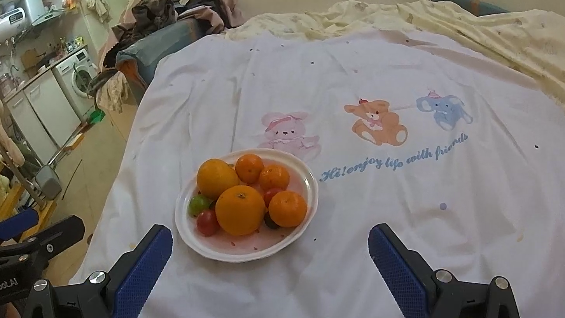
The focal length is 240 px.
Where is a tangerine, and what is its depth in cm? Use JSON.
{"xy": [239, 207], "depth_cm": 27.6}
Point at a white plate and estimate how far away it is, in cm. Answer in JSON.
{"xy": [263, 244], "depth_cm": 28.0}
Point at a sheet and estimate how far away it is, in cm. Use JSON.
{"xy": [473, 165], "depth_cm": 26.8}
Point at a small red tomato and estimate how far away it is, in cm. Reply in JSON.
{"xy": [207, 223], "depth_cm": 29.3}
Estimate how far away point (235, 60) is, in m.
0.722
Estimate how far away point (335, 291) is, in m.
0.213
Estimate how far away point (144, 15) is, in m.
0.719
